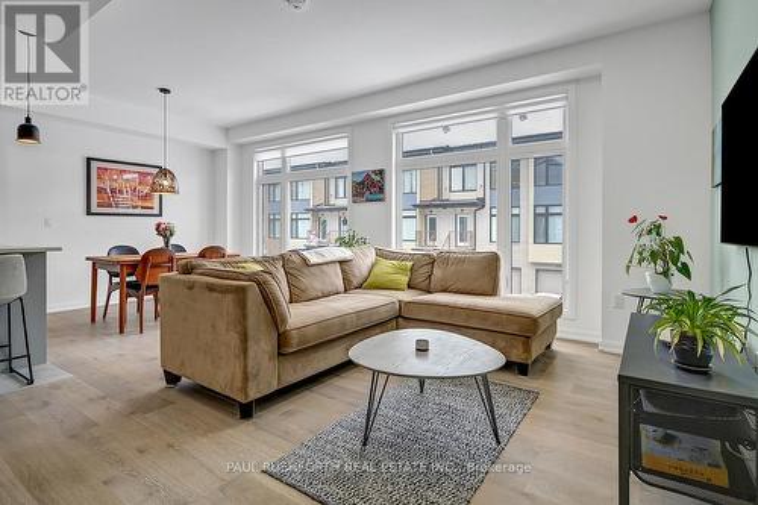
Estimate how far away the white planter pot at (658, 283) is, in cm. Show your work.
Edge pixels: (646, 282), (672, 282)
True size ≈ 17.2 cm
Size in the image = 672 - 646 = 26 px
Focal length ≈ 400 px
Depth = focal length × true size / size in the image = 400 × 17.2 / 26 = 264.6 cm
